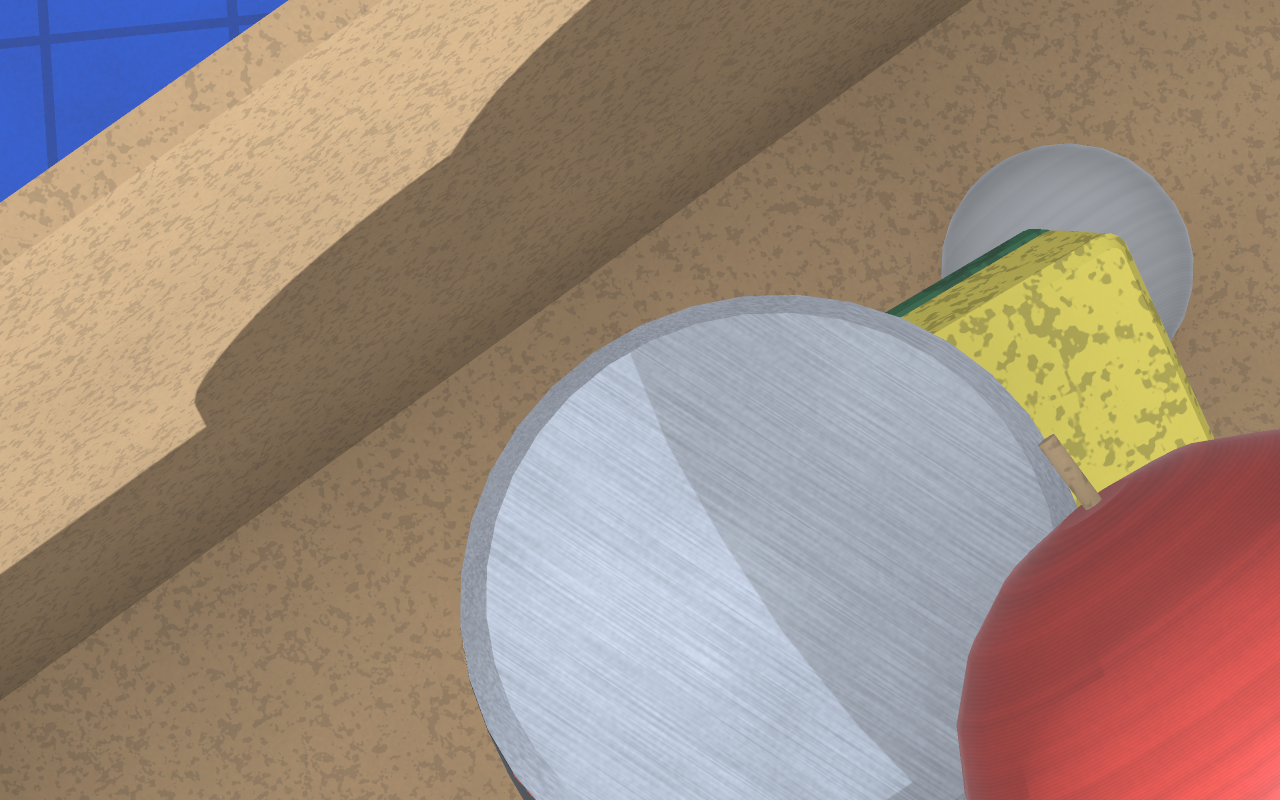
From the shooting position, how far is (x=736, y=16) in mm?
740

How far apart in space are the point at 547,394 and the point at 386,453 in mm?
125

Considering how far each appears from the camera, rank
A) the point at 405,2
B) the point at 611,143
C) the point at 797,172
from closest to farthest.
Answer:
1. the point at 405,2
2. the point at 611,143
3. the point at 797,172

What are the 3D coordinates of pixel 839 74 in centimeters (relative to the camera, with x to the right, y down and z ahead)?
(3.2, -5.3, 80.0)

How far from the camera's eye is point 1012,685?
1.984ft

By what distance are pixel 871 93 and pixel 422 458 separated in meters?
0.10

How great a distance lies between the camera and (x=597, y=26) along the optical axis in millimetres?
702

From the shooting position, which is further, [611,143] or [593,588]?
[611,143]

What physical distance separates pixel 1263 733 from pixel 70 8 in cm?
30.8

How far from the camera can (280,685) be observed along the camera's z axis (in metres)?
0.78

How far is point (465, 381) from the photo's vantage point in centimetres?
79.7

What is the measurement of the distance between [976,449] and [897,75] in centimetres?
16.1

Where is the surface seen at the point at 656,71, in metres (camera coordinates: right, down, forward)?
(0.002, -0.049, 0.736)

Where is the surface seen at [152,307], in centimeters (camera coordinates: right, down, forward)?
(-6.7, -1.3, 67.8)

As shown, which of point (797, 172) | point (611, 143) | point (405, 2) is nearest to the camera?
point (405, 2)

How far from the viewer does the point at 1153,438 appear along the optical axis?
726mm

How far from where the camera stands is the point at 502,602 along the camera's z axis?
66.1 centimetres

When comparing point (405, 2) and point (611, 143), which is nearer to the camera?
point (405, 2)

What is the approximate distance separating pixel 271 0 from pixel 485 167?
111 mm

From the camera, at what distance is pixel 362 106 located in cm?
66.6

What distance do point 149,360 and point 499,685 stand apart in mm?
77

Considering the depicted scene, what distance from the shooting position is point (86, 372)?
68.2cm
